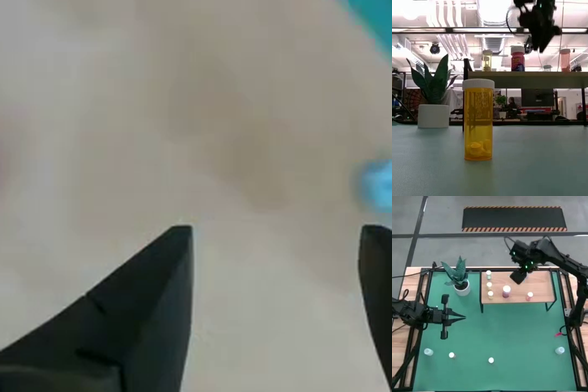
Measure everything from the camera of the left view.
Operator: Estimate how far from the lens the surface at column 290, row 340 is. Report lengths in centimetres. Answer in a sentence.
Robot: The surface at column 290, row 340 is at a depth of 21.9 centimetres.
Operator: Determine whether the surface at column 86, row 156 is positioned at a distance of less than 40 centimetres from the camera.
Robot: Yes
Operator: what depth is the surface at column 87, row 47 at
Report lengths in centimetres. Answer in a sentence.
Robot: The camera is separated from the surface at column 87, row 47 by 20.2 centimetres.
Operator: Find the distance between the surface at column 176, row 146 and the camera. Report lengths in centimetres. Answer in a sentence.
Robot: The depth of the surface at column 176, row 146 is 20.8 centimetres.
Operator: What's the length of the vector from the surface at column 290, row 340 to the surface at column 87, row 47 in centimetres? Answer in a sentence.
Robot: Measured in 3D, the distance from the surface at column 290, row 340 to the surface at column 87, row 47 is 13.7 centimetres.
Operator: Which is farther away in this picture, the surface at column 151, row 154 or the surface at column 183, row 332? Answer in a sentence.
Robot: For the surface at column 151, row 154 versus the surface at column 183, row 332, the deeper object is the surface at column 151, row 154.
